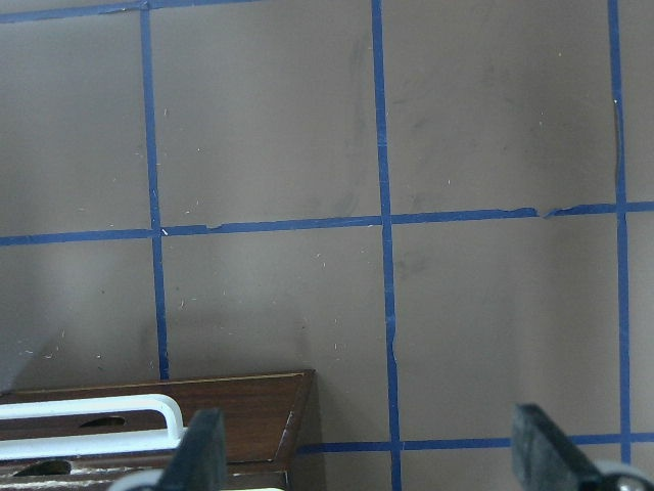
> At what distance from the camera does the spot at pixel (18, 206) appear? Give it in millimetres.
512 millimetres from the camera.
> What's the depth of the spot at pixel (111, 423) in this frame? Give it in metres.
Somewhere near 0.417 metres.
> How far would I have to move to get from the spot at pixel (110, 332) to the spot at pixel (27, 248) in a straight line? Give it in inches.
Approximately 5.1 inches.
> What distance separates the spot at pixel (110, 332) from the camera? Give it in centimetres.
51.2 centimetres.
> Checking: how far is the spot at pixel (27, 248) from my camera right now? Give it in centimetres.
That's 51.3 centimetres.
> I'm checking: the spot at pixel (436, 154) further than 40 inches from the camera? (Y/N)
N
